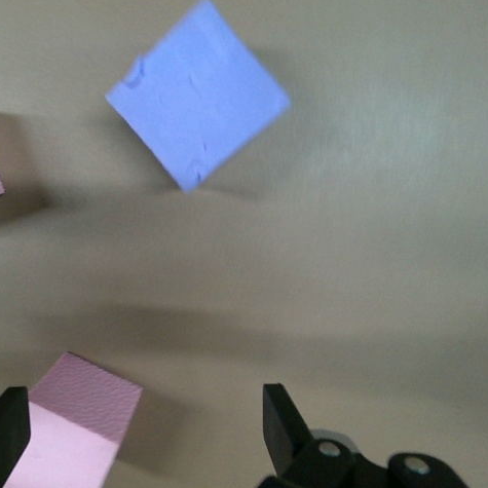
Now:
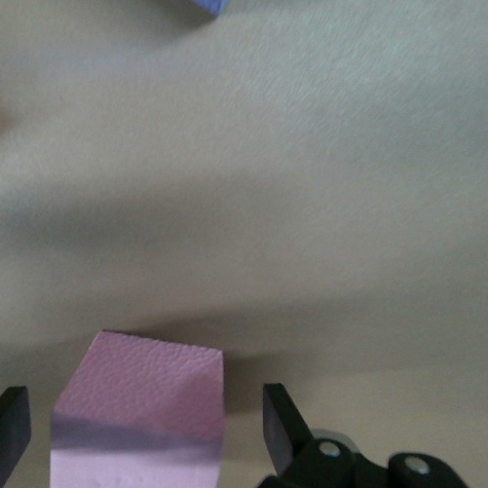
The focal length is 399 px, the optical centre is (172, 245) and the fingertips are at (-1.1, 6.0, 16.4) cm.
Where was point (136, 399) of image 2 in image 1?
[76, 405]
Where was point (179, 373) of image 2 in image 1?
[108, 396]
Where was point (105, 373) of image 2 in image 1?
[62, 383]
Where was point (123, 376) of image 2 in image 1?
[73, 388]
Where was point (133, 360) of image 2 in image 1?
[82, 378]
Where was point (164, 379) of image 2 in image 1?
[98, 397]
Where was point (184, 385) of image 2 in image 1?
[109, 405]
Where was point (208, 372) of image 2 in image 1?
[127, 400]
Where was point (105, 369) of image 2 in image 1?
[62, 380]
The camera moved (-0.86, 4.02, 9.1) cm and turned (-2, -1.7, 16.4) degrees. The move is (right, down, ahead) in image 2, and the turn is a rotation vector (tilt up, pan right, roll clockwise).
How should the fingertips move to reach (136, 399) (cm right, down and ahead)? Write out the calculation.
In image 1: (76, 405)
Lens distortion: small
With the camera's turn undone = (76, 405) rotated by (2, 1.7, -16.4) degrees = (136, 407)
Disparity in y = 407 - 399 = 8 px, too small to triangulate
Depth by eye ≈ 14.7 cm
Right of the camera = (x - centre x) × depth / focal length = (136 - 172) × 14.7 / 399 = -1.3 cm
Down from the camera = (y - centre y) × depth / focal length = (399 - 245) × 14.7 / 399 = 5.7 cm
Offset = (right, down, depth) - fingertips = (-1.3, 5.7, 14.7) - (-1.1, 6.0, 16.4) = (-0.2, -0.3, -1.7) cm
Would the fingertips close on that exact spot? yes
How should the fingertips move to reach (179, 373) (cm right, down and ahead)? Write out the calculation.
In image 1: (108, 396)
Lens distortion: small
With the camera's turn undone = (108, 396) rotated by (2, 1.7, -16.4) degrees = (163, 390)
Disparity in y = 390 - 373 = 17 px
Pixels from centre = 390 - 245 = 145 px
Depth = (focal length × move down - pixels from centre × move ahead) / disparity = (399 × 4.02 - 145 × 9.1) / 17 = (1603.98 - 1319.5) / 17 = 284.48 / 17 = 16.7 cm
Right of the camera = (x - centre x) × depth / focal length = (179 - 172) × 16.7 / 399 = 0.3 cm
Down from the camera = (y - centre y) × depth / focal length = (373 - 245) × 16.7 / 399 = 5.4 cm
Offset = (right, down, depth) - fingertips = (0.3, 5.4, 16.7) - (-1.1, 6.0, 16.4) = (1.4, -0.6, 0.3) cm
Would the fingertips close on that exact spot? yes
